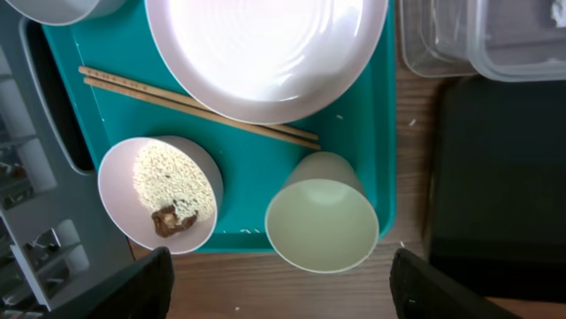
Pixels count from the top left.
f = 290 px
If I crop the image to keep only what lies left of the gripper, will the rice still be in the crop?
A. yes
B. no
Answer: A
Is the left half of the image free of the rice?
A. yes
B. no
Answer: B
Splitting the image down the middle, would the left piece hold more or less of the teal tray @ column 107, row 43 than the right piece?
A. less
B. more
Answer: B
